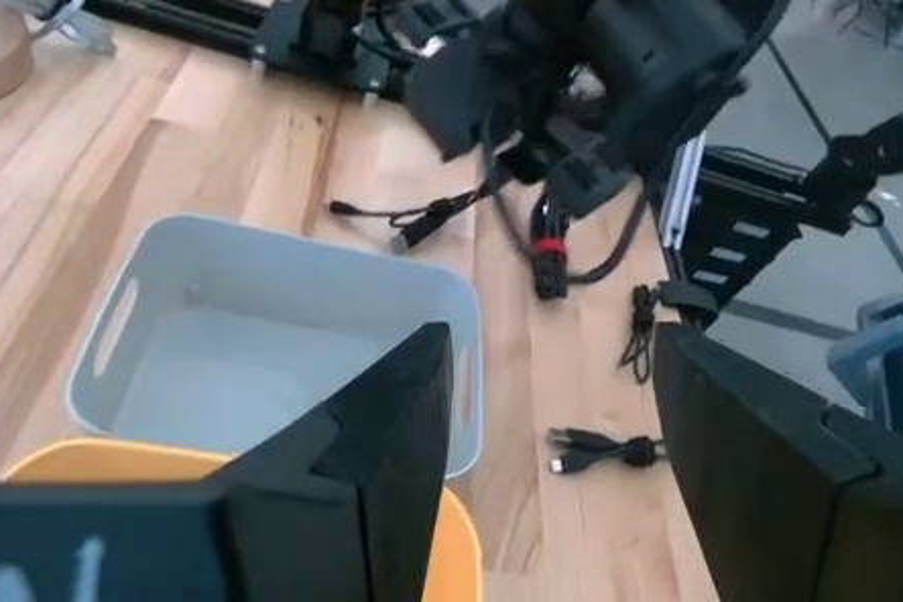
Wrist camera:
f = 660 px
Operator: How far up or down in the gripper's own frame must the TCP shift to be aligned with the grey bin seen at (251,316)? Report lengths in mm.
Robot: down: 137 mm
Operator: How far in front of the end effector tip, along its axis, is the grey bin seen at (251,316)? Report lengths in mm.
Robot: about 290 mm
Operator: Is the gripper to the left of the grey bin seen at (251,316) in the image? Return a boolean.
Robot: false
